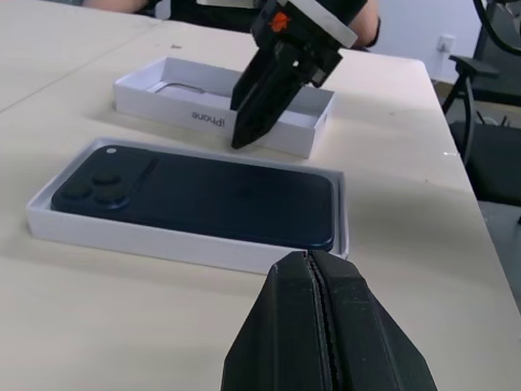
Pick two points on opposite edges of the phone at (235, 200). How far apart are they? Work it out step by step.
True size ≈ 15.2 cm
Opposite edges: (71, 176), (334, 215)
Size in the image = √((334 - 71)² + (215 - 176)²) = 266 px
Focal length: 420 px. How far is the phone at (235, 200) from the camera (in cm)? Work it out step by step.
Distance = focal length × true size / size in the image = 420 × 15.2 / 266 = 24.0 cm
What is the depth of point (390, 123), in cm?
41.5
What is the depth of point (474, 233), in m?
0.28
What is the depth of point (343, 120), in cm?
40.5
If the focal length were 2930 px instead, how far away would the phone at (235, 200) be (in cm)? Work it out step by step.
Distance = focal length × true size / size in the image = 2930 × 15.2 / 266 = 167.4 cm
